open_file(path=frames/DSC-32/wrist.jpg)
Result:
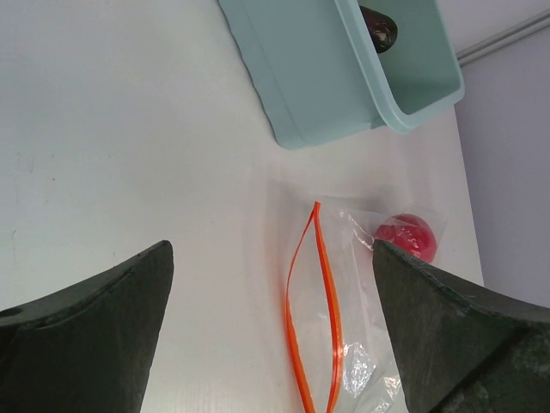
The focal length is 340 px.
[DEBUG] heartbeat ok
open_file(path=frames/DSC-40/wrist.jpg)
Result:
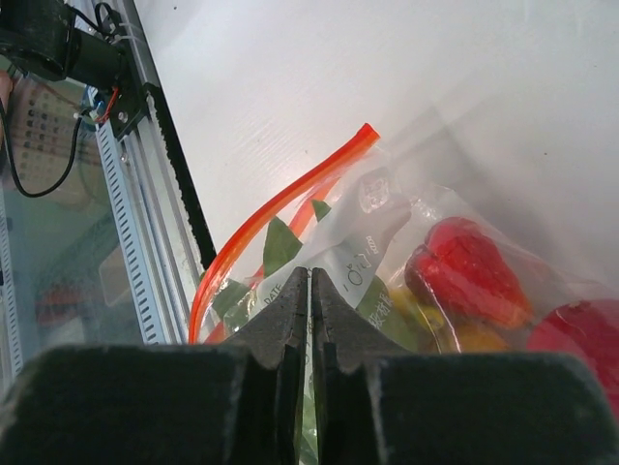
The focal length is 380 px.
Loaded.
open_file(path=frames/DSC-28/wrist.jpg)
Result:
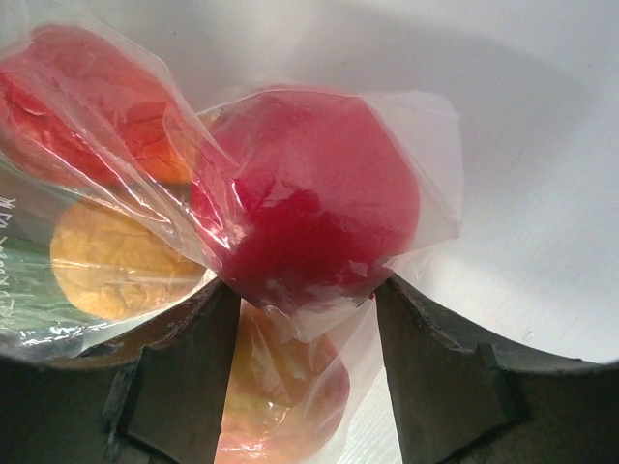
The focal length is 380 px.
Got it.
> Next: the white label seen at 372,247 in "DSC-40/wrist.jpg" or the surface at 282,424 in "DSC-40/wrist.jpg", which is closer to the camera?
The surface at 282,424 in "DSC-40/wrist.jpg"
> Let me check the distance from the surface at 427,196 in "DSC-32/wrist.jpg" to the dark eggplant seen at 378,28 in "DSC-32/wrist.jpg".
Approx. 33.3 cm
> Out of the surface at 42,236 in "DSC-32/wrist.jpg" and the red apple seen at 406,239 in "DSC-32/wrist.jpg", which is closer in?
The surface at 42,236 in "DSC-32/wrist.jpg"
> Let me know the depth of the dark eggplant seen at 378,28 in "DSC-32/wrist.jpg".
Approx. 37.3 cm
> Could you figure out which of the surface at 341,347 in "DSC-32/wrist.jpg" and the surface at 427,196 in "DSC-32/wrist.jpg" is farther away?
The surface at 427,196 in "DSC-32/wrist.jpg"
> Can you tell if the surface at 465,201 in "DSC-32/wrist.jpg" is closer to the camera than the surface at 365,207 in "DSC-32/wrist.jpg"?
Nope
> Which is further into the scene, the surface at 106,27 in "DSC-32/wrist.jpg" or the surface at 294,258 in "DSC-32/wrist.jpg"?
The surface at 294,258 in "DSC-32/wrist.jpg"
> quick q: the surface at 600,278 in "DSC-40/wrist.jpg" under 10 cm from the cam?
Nope
